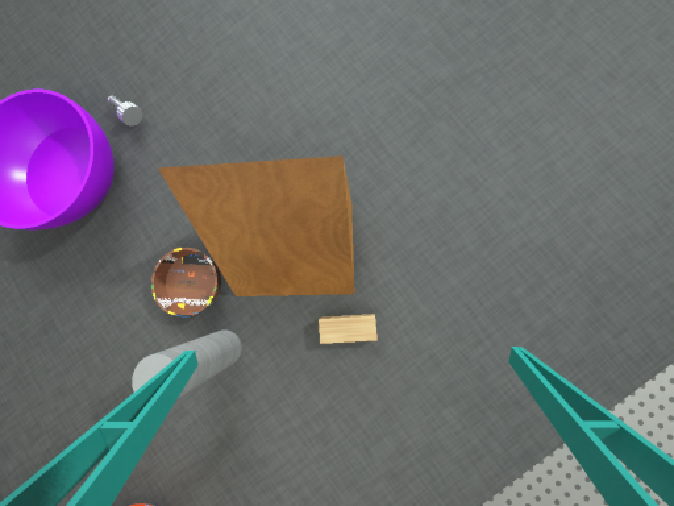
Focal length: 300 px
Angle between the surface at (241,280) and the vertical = 37°
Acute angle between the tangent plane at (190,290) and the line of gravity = 90°
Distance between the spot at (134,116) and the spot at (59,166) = 0.085 metres
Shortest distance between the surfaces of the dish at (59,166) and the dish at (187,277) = 0.074 metres
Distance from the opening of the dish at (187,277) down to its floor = 0.011 metres
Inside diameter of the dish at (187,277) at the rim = 0.053 metres
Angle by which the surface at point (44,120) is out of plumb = 30°
